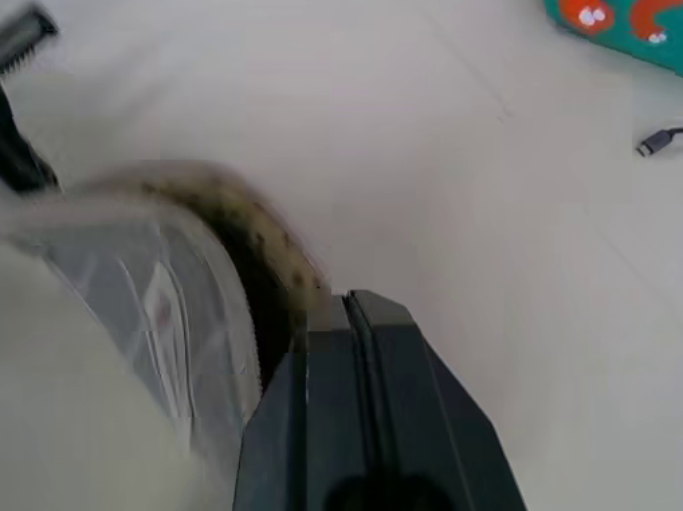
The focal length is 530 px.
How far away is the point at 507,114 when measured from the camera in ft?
1.319

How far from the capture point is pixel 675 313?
301 mm

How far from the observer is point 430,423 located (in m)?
0.062

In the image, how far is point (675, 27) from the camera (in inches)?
17.25

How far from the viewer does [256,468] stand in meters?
0.061

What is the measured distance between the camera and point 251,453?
0.209ft

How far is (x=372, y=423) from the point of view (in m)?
0.063
